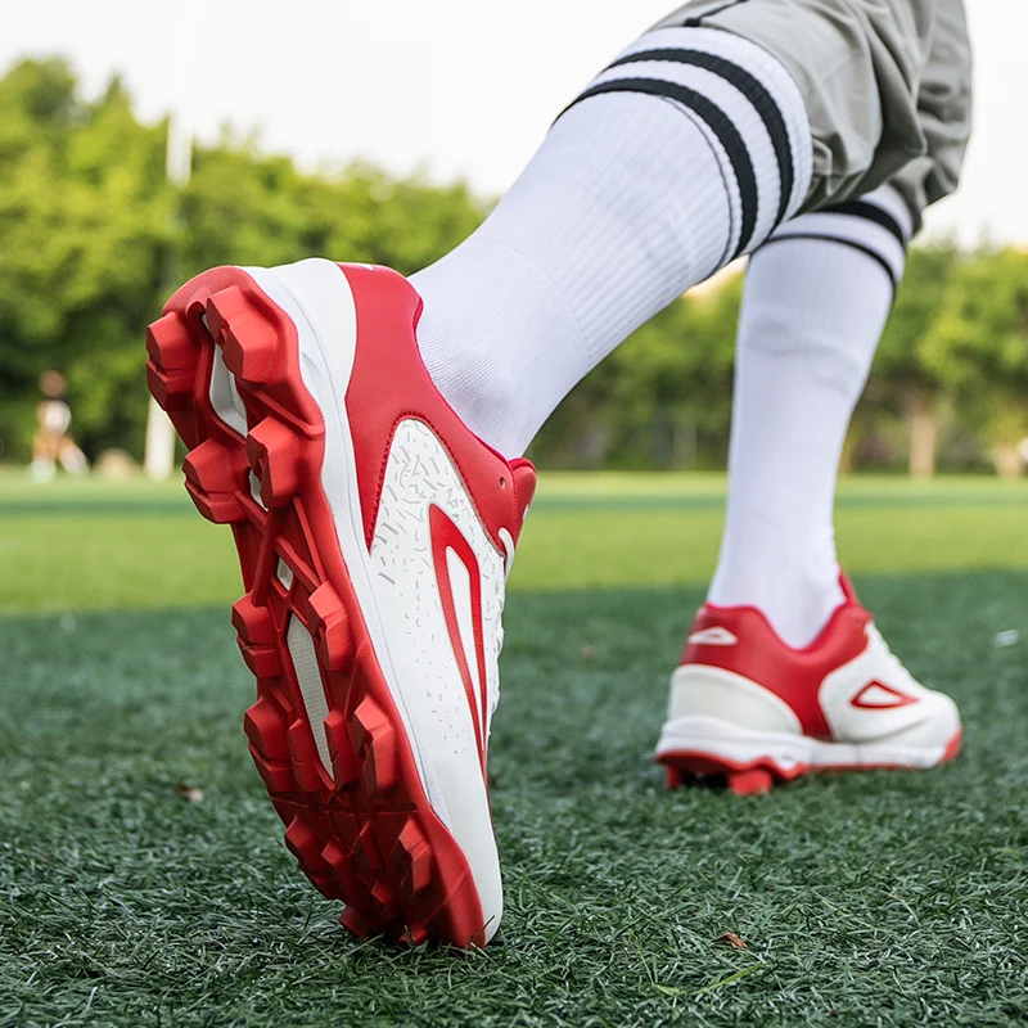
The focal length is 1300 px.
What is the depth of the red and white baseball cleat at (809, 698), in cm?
128.1
